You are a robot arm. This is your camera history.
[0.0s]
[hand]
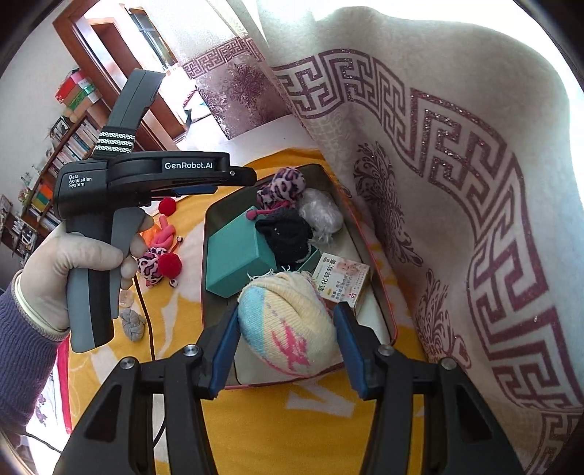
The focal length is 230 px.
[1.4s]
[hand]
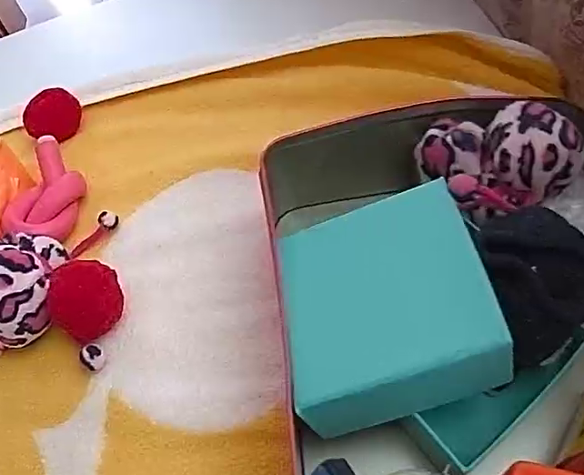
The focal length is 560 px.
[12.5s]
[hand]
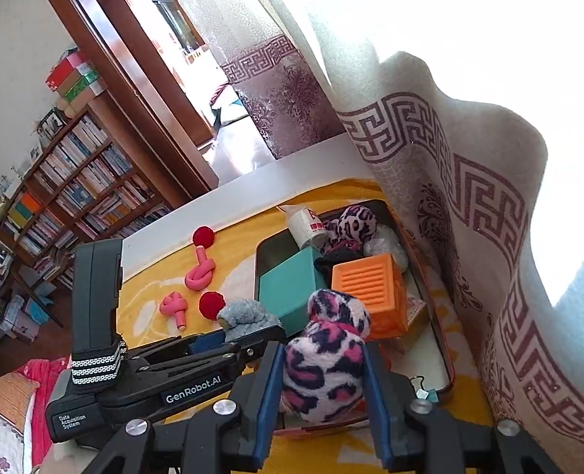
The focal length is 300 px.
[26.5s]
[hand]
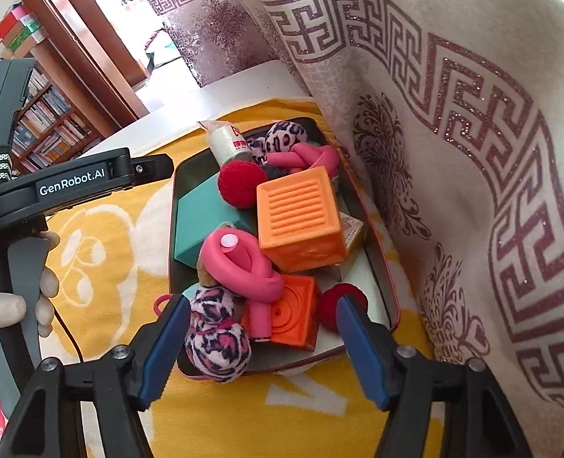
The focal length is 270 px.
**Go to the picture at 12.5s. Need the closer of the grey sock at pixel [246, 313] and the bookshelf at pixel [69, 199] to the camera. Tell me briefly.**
Looks like the grey sock.

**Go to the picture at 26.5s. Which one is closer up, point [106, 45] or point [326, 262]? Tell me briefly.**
Point [326, 262] is closer to the camera.

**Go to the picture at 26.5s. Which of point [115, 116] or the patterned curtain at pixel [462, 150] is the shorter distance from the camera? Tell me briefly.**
Looks like the patterned curtain at pixel [462, 150].

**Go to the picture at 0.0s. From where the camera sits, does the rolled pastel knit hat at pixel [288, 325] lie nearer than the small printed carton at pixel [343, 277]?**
yes

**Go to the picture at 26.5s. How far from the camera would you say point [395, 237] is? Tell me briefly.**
Estimated at 9.5 in.

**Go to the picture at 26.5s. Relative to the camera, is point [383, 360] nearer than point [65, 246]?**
yes

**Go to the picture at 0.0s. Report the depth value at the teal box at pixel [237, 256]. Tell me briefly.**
Around 9.2 in.

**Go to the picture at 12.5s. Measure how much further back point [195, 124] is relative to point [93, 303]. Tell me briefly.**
102.8 in.

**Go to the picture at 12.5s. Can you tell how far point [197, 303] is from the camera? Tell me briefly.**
I'd say 18.0 in.

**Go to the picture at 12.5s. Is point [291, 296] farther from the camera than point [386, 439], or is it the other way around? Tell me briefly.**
Point [291, 296], I'd say.

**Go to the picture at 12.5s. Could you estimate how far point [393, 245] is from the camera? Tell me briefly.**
I'd estimate 12.9 in.

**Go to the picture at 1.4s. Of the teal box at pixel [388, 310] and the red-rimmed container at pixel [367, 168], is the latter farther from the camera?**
yes

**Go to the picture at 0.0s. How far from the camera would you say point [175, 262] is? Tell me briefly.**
Estimated at 12.8 in.

